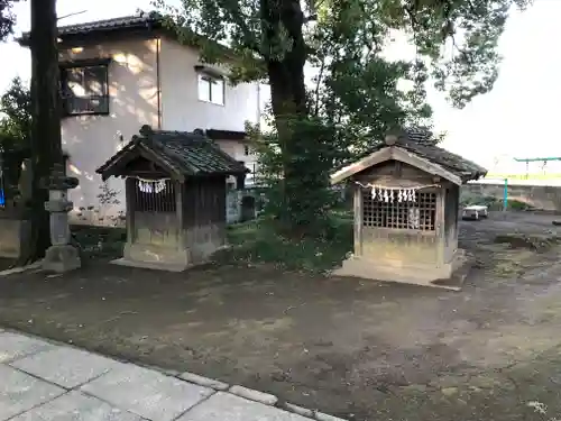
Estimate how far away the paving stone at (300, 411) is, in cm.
457.8
